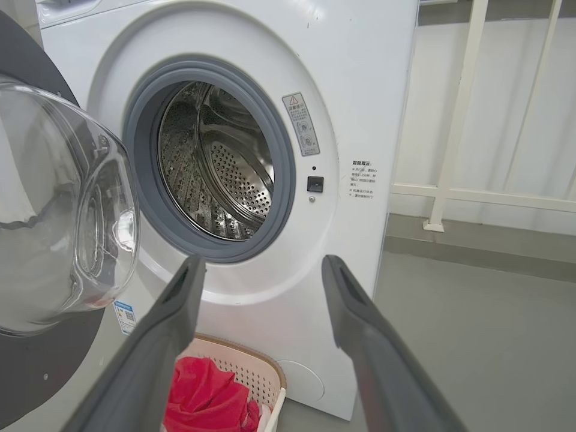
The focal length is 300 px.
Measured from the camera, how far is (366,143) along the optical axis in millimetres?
373

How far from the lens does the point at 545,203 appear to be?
3.826 ft

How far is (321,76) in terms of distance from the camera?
1.201ft

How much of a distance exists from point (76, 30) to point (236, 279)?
50.0cm

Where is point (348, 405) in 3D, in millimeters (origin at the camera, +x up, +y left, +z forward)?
(-351, -112, 530)

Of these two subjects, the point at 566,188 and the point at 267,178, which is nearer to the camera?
the point at 267,178

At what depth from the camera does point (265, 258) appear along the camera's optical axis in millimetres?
504

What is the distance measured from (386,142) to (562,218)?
1331mm

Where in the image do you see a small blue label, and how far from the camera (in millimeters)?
(125, 315), 688 millimeters

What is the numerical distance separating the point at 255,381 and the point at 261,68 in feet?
1.77

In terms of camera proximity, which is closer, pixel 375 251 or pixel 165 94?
pixel 375 251

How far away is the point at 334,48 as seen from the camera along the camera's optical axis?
353 millimetres

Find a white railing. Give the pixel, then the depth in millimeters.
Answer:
(458, 120), 1136 millimeters

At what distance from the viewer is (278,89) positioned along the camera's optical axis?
405 mm

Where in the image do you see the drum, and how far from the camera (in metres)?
[224,167], 0.907 metres

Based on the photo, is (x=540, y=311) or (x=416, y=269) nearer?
(x=540, y=311)

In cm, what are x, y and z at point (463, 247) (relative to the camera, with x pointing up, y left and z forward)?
(-12.0, -64.5, 115.6)

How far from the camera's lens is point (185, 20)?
412 mm

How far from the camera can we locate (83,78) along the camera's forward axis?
19.14 inches

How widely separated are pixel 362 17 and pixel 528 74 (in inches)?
46.01
